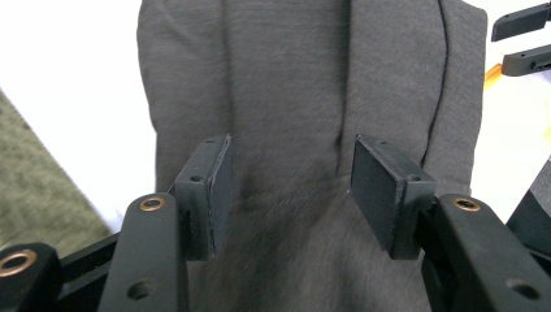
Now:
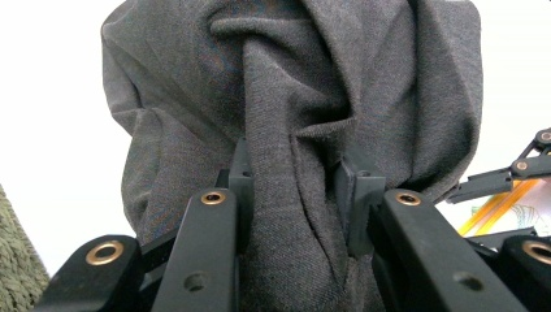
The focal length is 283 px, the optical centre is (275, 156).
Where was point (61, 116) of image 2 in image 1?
[70, 66]
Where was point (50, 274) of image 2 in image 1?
[79, 187]
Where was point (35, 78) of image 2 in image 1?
[42, 36]
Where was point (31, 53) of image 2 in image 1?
[35, 15]
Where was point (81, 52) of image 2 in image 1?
[79, 13]
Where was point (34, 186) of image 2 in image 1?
[56, 123]
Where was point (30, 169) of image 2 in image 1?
[50, 110]
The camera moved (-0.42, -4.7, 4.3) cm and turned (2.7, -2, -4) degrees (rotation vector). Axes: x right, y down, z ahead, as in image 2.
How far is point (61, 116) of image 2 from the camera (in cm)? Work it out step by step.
In image 1: (70, 66)
Lens distortion: small
With the camera's turn undone = (70, 66) rotated by (-2.7, 2, 4) degrees = (94, 69)
Parallax in y = 69 - 116 = -47 px
Pixels from centre = 69 - 156 = -87 px
Depth = (focal length * move down - pixels from centre * move ahead) / parallax = (283 * (-4.7) - (-87) * 4.3) / (-47) = (-1330.1 - (-374.1)) / (-47) = -956 / (-47) = 20.3 cm
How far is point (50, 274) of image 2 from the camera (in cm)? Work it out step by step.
In image 1: (79, 187)
Lens distortion: small
With the camera's turn undone = (79, 187) rotated by (-2.7, 2, 4) degrees = (90, 186)
Parallax in y = 186 - 274 = -88 px
Pixels from centre = 186 - 156 = 30 px
Depth = (focal length * move down - pixels from centre * move ahead) / parallax = (283 * (-4.7) - 30 * 4.3) / (-88) = (-1330.1 - 129) / (-88) = -1459.1 / (-88) = 16.6 cm
